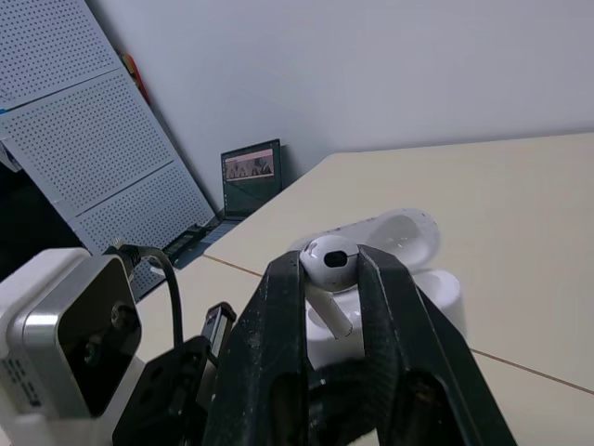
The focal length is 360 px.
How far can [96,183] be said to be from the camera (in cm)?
107.8

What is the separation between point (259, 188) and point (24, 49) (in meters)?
0.72

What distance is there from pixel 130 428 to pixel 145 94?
1.26 m

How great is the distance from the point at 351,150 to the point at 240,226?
0.997ft

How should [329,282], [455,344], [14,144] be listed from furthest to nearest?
[14,144], [329,282], [455,344]

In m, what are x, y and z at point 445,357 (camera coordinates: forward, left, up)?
(0.063, -0.026, -0.023)

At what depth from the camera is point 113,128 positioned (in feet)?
3.61

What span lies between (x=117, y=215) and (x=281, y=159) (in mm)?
554

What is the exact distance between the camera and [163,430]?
118 millimetres

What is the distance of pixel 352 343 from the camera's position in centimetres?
11.4

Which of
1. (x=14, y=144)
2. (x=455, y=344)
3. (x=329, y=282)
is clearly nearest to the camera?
(x=455, y=344)

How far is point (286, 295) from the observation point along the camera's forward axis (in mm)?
74

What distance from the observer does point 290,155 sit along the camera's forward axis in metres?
0.94

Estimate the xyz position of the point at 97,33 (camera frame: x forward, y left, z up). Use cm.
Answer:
(106.5, 58.4, 56.3)

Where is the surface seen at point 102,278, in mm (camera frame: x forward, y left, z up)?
(122, 65, -18)

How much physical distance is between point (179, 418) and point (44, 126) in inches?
45.15

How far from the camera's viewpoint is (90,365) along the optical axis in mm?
109

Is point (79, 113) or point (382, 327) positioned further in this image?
point (79, 113)

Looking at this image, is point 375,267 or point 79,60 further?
point 79,60

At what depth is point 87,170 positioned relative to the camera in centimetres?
106.3

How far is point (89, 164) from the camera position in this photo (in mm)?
1066

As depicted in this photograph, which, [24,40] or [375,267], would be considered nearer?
[375,267]

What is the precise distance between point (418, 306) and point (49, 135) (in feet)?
3.94
